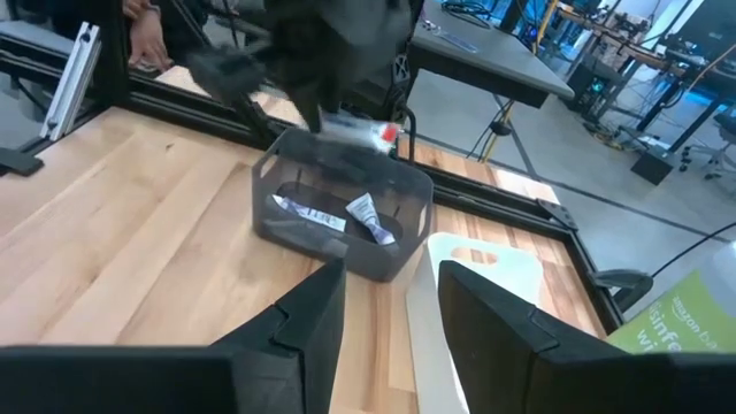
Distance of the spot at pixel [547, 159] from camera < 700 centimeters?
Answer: yes
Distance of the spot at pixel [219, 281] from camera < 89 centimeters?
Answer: yes
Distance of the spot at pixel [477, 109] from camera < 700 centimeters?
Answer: yes
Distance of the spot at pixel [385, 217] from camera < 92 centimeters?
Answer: yes
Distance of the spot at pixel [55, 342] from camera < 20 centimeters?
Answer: no
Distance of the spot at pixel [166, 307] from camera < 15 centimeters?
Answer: no
